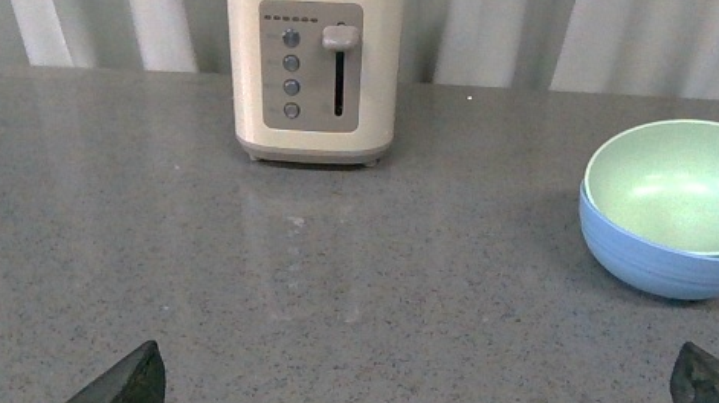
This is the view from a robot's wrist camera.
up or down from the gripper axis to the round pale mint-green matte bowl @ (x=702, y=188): down
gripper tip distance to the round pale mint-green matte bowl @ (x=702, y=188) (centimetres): 43.8
